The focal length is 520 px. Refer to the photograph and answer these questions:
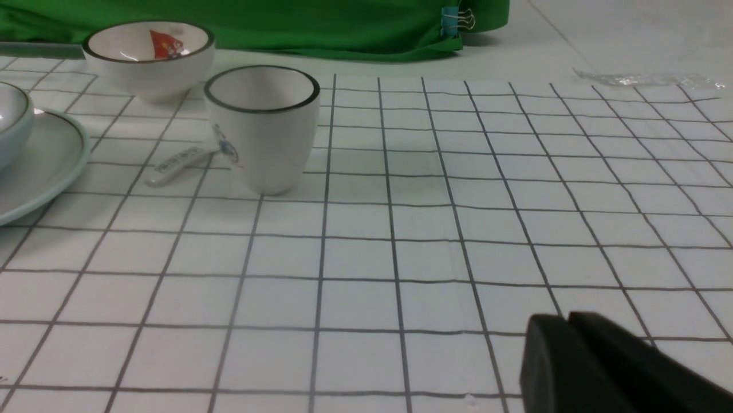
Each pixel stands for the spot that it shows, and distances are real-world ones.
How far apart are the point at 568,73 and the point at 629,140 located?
0.538ft

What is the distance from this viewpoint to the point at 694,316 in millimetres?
325

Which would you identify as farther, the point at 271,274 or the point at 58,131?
the point at 58,131

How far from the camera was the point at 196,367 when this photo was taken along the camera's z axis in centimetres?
27.3

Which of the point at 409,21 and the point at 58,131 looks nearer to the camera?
the point at 58,131

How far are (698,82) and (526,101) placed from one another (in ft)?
0.810

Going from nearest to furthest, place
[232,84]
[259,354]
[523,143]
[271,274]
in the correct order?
1. [259,354]
2. [271,274]
3. [232,84]
4. [523,143]

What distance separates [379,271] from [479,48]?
45.3 cm

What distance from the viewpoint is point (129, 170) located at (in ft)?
1.350

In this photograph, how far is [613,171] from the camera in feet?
1.499

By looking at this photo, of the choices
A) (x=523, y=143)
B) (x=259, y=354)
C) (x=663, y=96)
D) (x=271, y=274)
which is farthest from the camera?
(x=663, y=96)

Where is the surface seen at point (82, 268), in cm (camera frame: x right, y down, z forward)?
(-18.2, 3.2, 32.4)

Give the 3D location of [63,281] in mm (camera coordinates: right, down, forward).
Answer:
(-188, 39, 314)

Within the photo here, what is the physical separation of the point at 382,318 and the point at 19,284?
8.54 inches

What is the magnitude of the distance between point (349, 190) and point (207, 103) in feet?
0.404

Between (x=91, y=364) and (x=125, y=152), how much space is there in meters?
0.213

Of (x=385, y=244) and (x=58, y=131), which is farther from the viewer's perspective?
(x=58, y=131)

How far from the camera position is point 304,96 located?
38.3cm

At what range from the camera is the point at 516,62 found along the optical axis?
65.4cm

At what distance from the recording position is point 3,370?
26.3cm

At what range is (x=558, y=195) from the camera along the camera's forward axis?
423 mm

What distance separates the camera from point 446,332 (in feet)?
0.992

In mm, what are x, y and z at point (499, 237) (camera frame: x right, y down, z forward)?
(89, 16, 374)
